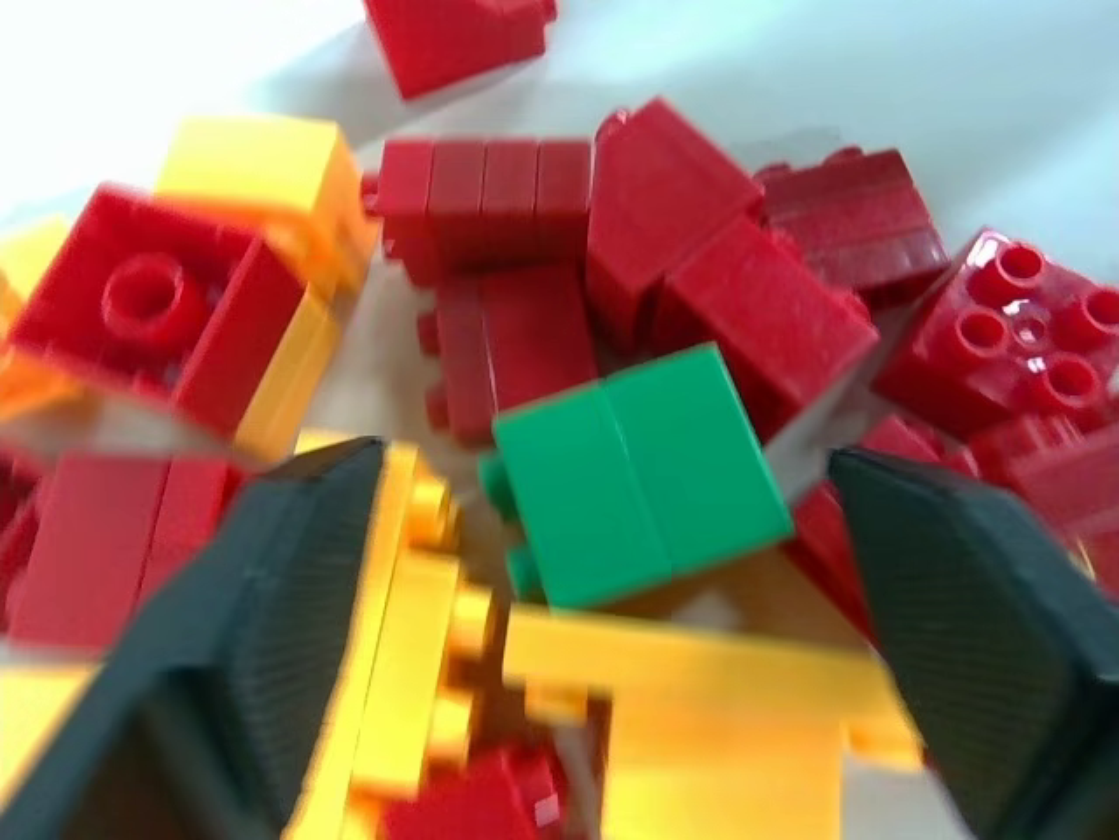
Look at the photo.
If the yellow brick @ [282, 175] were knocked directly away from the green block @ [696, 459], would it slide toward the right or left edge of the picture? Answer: Left
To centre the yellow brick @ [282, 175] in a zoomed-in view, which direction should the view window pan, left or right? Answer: Left
